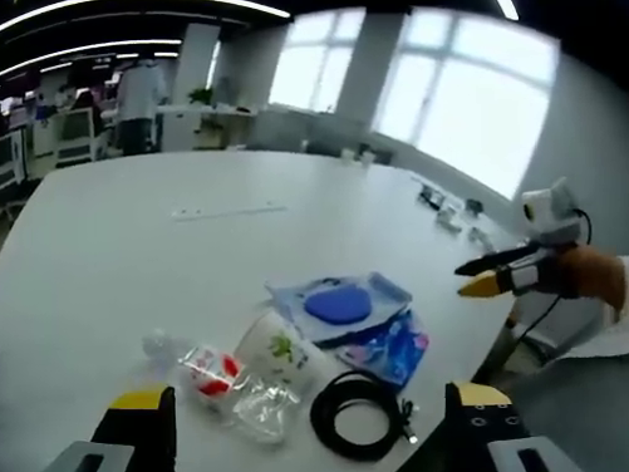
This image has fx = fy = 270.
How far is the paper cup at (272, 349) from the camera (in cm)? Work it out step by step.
Real size ≈ 8.6 cm
Endpoints: (248, 329), (311, 383)
Apparent size = √((311 - 248)² + (383 - 329)²) = 83 px
Distance = focal length · real size / apparent size = 270 · 8.6 / 83 = 28.0 cm
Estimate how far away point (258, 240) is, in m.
0.522
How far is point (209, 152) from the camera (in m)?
0.992
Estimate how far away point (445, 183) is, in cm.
216.9
